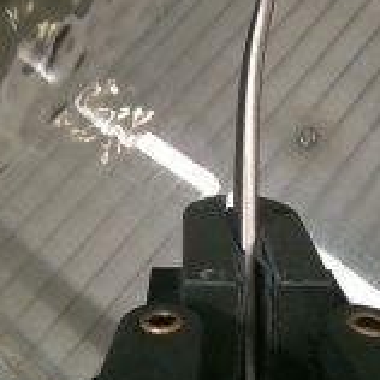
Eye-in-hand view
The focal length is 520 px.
**how far is it the surface at (191, 345) to the surface at (287, 88)**
~14.1 cm

**Using depth, how far is the surface at (51, 246) from the surface at (349, 345)?**
They're about 12.6 cm apart.

**I want to know how far the surface at (349, 345) is from the camera.**
Estimated at 6.6 cm.

